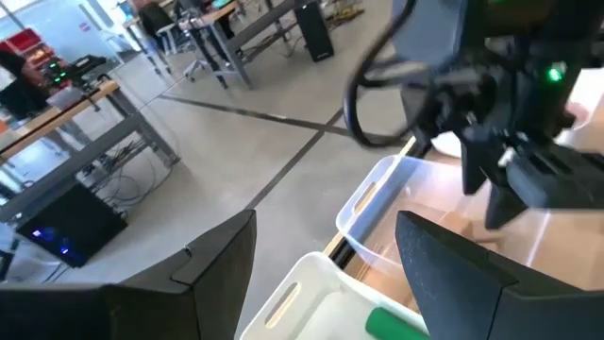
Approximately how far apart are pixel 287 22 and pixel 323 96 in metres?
2.044

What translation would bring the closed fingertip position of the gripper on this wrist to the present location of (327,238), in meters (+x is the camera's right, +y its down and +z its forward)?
(0.111, 0.324, 1.499)

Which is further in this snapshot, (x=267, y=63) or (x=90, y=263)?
(x=267, y=63)

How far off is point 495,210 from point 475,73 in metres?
0.113

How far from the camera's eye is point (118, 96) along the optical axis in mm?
2667

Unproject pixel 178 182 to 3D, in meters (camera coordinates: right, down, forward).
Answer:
(-1.118, 0.086, 2.725)

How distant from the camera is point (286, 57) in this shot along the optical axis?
4.041 m

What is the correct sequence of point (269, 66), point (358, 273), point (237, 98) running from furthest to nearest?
point (269, 66) → point (237, 98) → point (358, 273)

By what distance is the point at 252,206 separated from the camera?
2.063m

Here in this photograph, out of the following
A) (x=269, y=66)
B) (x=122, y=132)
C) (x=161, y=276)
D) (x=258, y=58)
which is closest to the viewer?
(x=161, y=276)

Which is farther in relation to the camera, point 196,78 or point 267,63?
point 196,78

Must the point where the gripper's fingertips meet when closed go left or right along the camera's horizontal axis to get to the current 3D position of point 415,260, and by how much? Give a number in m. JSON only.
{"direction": "right", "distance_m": 0.024}

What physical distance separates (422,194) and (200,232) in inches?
73.81

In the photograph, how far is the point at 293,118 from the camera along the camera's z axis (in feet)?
9.115

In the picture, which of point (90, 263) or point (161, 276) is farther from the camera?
point (90, 263)

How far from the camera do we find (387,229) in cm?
43.5

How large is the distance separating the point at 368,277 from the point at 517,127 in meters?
0.257

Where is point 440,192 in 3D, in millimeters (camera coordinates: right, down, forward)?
(200, 28, 447)

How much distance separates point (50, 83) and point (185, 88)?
2.312 meters

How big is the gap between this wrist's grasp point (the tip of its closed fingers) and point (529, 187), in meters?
0.137

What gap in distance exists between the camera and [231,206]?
2.156 metres

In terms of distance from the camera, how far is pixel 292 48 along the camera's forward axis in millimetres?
4108

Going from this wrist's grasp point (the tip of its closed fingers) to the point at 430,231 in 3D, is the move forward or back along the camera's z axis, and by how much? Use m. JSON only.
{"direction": "back", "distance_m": 0.022}

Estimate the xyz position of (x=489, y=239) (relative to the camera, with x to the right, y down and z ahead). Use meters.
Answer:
(0.215, 0.077, 0.352)

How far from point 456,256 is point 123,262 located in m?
2.555

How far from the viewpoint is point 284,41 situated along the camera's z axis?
4156 mm

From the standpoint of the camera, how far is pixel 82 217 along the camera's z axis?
2.318m
